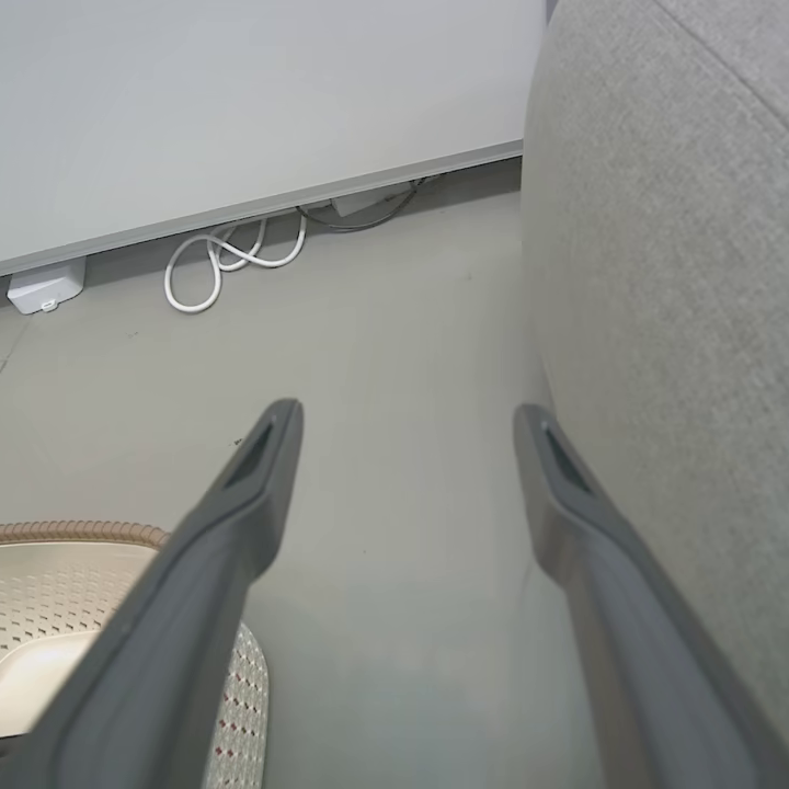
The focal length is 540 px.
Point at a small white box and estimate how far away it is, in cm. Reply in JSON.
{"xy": [44, 286], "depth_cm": 72.5}
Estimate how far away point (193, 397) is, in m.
0.583
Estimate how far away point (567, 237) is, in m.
0.252
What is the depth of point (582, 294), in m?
0.234
